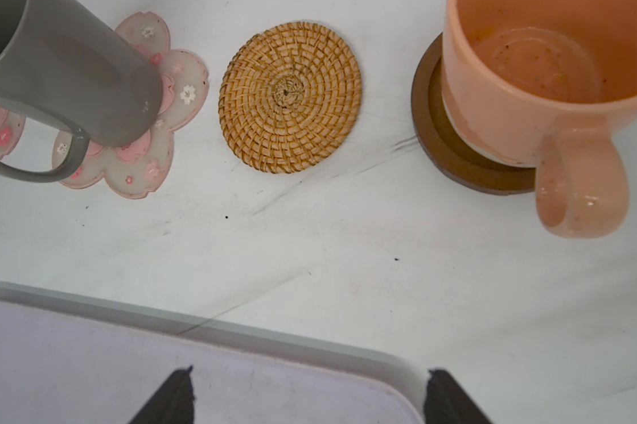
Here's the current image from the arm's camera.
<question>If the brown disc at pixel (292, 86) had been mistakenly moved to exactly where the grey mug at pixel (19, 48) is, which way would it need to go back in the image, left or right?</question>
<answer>right</answer>
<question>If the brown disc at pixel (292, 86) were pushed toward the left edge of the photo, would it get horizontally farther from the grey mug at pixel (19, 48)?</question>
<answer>no</answer>
